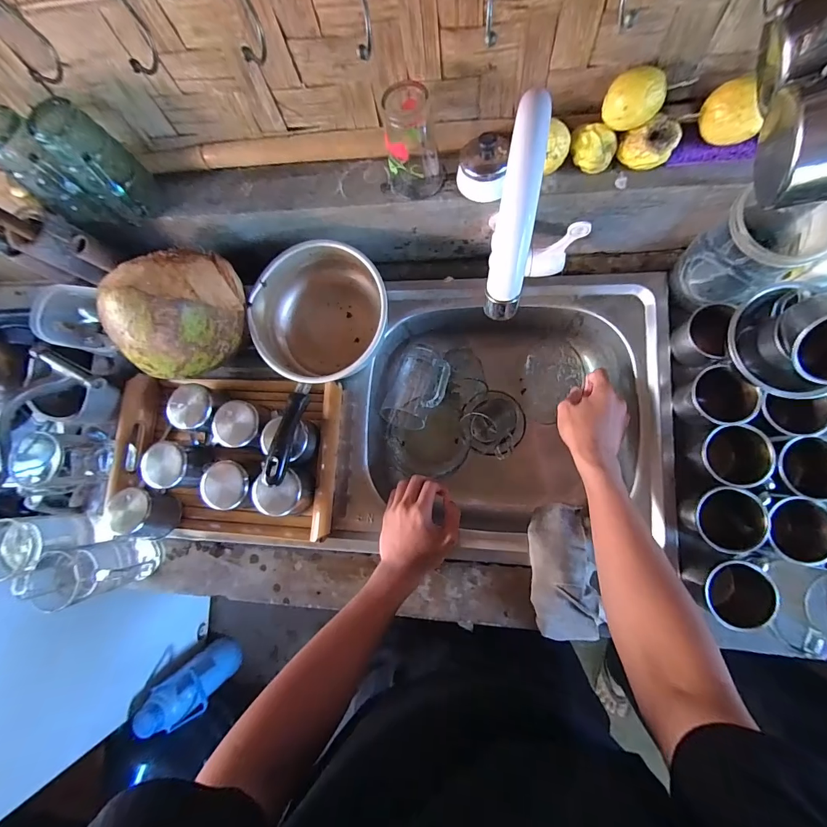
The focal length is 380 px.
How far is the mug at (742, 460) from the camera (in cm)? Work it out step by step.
Edge pixels: (700, 456), (776, 456)
True span ≈ 9.3 cm
Span in the image = 776 - 700 = 76 px
Distance = focal length · true span / span in the image = 380 · 9.3 / 76 = 46.5 cm
